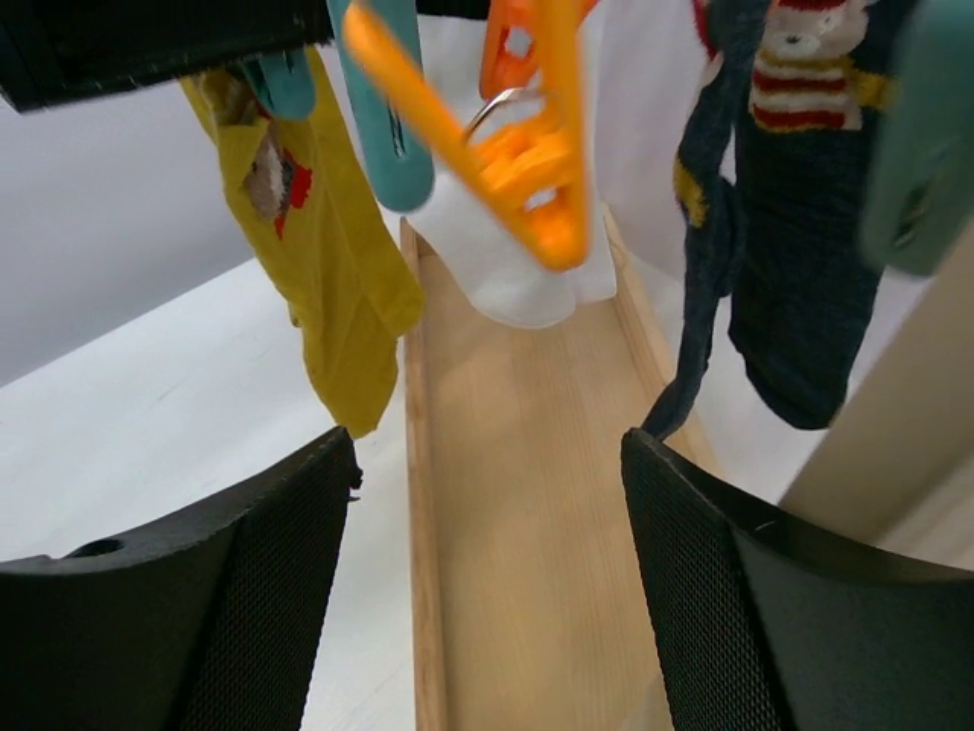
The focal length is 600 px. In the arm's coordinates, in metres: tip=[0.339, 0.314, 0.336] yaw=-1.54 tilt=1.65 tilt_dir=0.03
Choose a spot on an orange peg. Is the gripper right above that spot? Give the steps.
Orange peg: pixel (524, 151)
Where the gripper would land: (489, 437)
Gap right in the picture ≈ 0.008 m
Gap up in the picture ≈ 0.010 m
Picture right, in the arm's axes = (cos(yaw), sin(yaw)) = (cos(-1.54), sin(-1.54)) = (0.031, -1.000)
Picture up, in the arm's axes = (-sin(yaw), cos(yaw)) = (1.000, 0.031)
Move = gap right · picture right + gap up · picture up = 0.008 · (0.031, -1.000) + 0.010 · (1.000, 0.031) = (0.010, -0.008) m
Goal = tip + move = (0.339, 0.314) + (0.010, -0.008) = (0.349, 0.306) m
Length of the move = √(0.010² + (-0.008)²) = 0.013 m
Lined up (within 0.02 m)? 0.013 < 0.02, so yes
